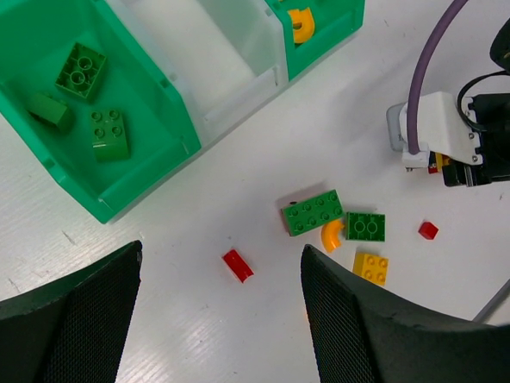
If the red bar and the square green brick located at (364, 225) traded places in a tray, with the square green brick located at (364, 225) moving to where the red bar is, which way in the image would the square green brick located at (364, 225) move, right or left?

Left.

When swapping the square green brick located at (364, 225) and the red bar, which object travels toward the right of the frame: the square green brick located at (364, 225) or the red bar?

The red bar.

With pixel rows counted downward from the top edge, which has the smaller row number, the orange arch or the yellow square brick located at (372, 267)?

The orange arch.

